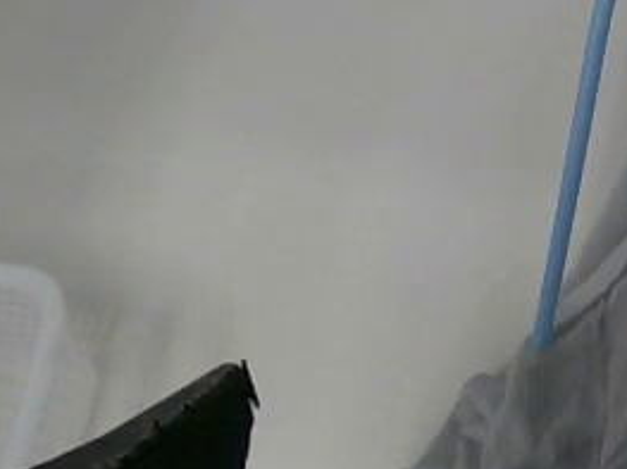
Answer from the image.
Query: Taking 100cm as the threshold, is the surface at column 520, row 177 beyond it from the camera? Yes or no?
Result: no
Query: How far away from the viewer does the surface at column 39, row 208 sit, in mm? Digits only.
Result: 760
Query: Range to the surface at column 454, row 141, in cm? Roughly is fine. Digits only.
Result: 64
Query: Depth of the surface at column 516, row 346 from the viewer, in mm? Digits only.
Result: 566
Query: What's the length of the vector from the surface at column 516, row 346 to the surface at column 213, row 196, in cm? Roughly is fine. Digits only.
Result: 26
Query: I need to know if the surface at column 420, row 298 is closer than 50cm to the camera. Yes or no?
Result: no
